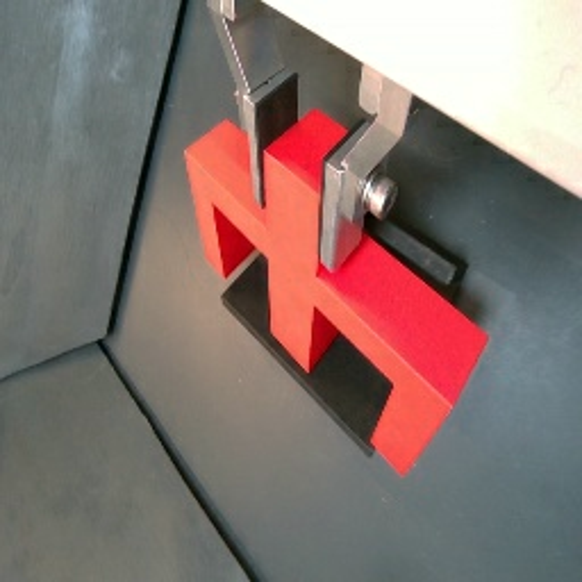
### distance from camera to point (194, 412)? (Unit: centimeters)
31.4

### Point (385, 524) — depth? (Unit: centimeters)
22.2

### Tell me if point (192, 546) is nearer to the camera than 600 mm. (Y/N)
Y

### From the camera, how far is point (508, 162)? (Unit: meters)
0.177

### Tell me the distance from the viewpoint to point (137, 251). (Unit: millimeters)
348

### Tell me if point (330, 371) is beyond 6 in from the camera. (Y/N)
Y

